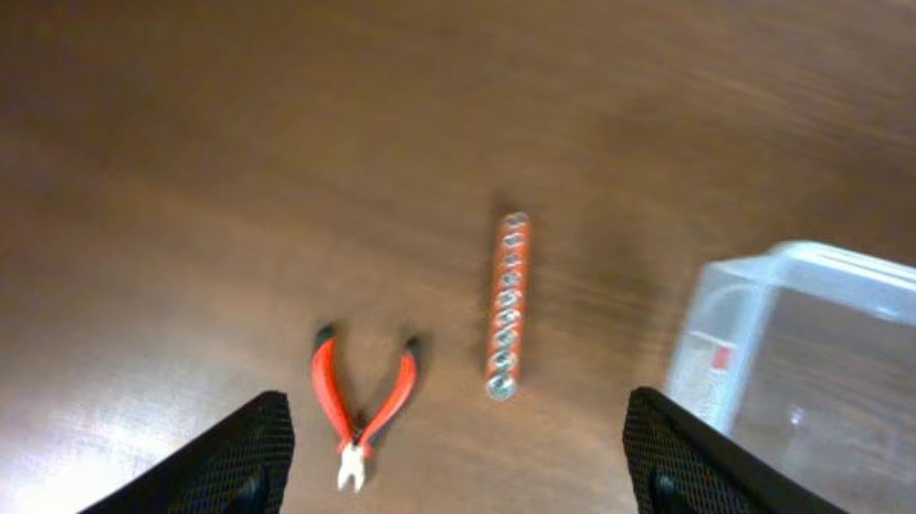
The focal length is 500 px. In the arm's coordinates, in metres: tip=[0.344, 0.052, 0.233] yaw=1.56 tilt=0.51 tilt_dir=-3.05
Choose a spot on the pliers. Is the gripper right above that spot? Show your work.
Pliers: at (358, 443)
Spot straight below the gripper: (481, 307)
Error right in the image ≈ -0.083 m
Error up in the image ≈ -0.091 m
Image right, in the arm's axes = (cos(yaw), sin(yaw)) = (cos(1.56), sin(1.56)) = (0.011, 1.000)
Image up, in the arm's axes = (-sin(yaw), cos(yaw)) = (-1.000, 0.011)
Move = error right × image right + error up × image up = -0.083 × (0.011, 1.000) + (-0.091) × (-1.000, 0.011) = (0.090, -0.084) m
Goal = tip + move = (0.344, 0.052) + (0.090, -0.084) = (0.434, -0.032) m
Length of the move = √(0.090² + (-0.084)²) = 0.123 m
Lined up (within 0.02 m)? 0.123 ≥ 0.02, so no
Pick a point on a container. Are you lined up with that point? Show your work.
Container: at (808, 371)
Spot straight below the gripper: (481, 307)
Error right in the image ≈ 0.216 m
Error up in the image ≈ -0.041 m
Image right, in the arm's axes = (cos(yaw), sin(yaw)) = (cos(1.56), sin(1.56)) = (0.011, 1.000)
Image up, in the arm's axes = (-sin(yaw), cos(yaw)) = (-1.000, 0.011)
Move = error right × image right + error up × image up = 0.216 × (0.011, 1.000) + (-0.041) × (-1.000, 0.011) = (0.043, 0.216) m
Goal = tip + move = (0.344, 0.052) + (0.043, 0.216) = (0.387, 0.268) m
Length of the move = √(0.043² + 0.216²) = 0.220 m
Lined up (within 0.02 m)? 0.220 ≥ 0.02, so no
